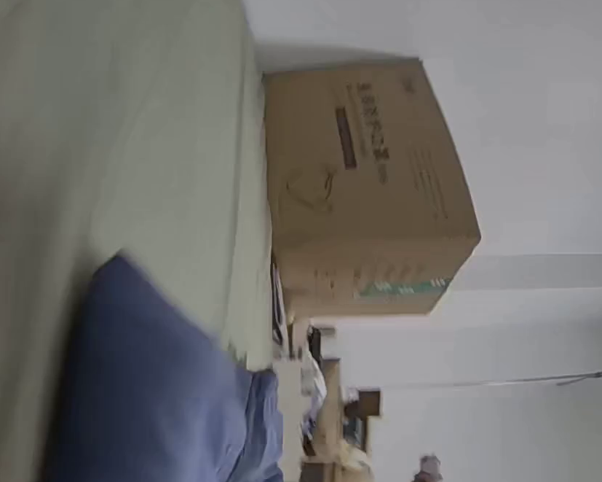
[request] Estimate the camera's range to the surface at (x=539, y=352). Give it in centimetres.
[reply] 327.2 centimetres.
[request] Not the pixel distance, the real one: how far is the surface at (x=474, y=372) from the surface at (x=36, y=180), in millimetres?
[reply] 3653 millimetres.
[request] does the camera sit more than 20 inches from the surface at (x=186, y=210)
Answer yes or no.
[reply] No.
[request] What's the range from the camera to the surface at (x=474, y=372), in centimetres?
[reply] 324.0 centimetres.
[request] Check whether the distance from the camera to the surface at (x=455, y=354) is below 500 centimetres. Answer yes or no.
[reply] Yes.
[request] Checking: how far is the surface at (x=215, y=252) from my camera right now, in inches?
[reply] 15.4 inches.
